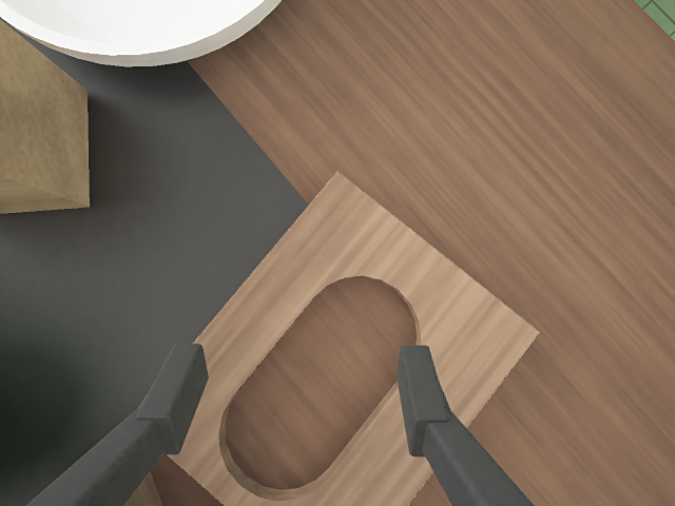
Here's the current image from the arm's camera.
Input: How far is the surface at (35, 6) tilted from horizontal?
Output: 42°.
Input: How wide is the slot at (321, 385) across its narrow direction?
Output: 1.7 inches.
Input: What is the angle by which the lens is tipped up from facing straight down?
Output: 6°.
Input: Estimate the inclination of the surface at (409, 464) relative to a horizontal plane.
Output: 0°.
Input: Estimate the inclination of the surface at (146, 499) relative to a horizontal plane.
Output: 90°.
